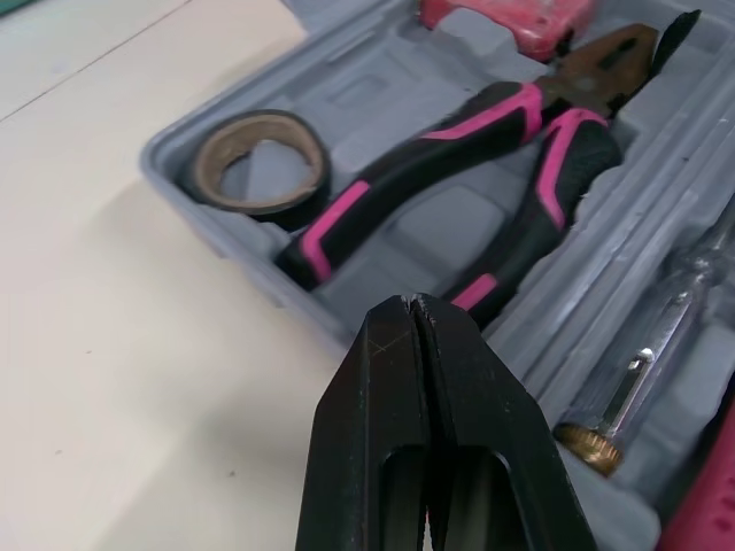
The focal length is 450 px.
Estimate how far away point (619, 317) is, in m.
0.105
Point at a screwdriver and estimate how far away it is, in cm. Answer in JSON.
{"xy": [605, 416], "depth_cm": 9.7}
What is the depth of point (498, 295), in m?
0.114
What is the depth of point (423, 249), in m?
0.125
